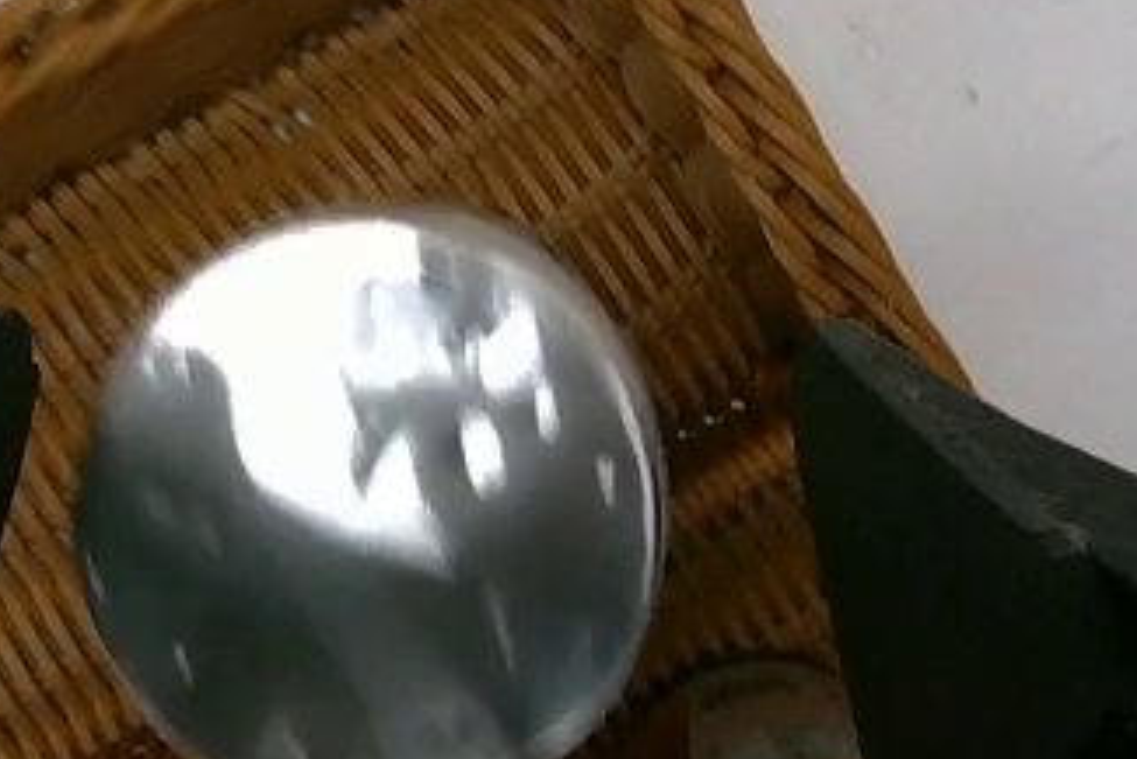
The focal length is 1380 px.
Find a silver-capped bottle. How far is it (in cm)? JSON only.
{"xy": [379, 512], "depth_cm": 13.2}
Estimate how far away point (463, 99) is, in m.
0.28
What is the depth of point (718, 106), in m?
0.23
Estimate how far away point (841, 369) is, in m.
0.13
